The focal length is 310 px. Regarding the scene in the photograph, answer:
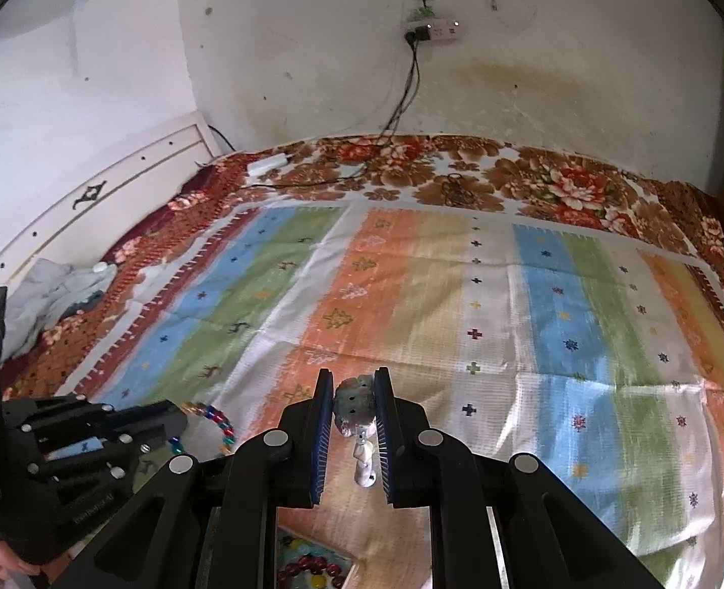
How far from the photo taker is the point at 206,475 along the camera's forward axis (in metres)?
0.066

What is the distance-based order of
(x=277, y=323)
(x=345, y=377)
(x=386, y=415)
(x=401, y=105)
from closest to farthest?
(x=386, y=415)
(x=345, y=377)
(x=277, y=323)
(x=401, y=105)

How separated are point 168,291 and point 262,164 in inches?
24.73

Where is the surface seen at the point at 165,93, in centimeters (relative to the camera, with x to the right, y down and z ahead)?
(-78.2, -81.7, 86.0)

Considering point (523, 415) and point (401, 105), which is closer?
point (523, 415)

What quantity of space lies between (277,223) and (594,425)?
27.81 inches

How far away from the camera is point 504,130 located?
0.799 meters

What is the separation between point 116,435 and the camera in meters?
0.116

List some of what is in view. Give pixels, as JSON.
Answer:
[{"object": "pale bead bracelet", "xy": [356, 410]}]

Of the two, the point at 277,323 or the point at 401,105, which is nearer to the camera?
the point at 277,323

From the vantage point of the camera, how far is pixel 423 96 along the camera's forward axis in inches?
32.10

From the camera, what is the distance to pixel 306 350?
401 millimetres

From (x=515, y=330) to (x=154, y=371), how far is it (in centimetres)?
52.6

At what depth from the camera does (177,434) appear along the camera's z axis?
15.2cm

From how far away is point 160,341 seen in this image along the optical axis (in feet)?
1.410

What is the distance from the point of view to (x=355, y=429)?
0.358 feet

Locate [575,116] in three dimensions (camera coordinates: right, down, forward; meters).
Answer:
(0.659, -0.556, 0.670)

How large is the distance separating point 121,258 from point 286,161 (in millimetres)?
619
